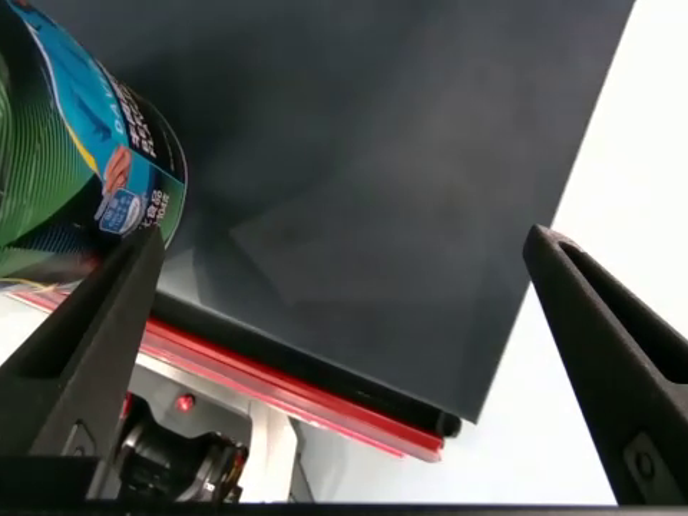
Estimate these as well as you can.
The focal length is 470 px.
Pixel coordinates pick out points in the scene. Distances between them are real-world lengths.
From point [19, 248] to point [106, 386] it is 3.8cm.
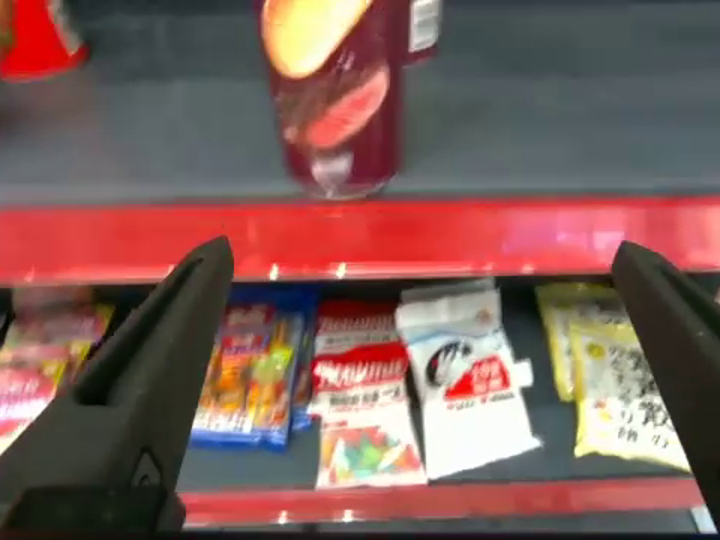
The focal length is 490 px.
From point [177, 213] to the snack packets located at [365, 392] it is 39.6cm.
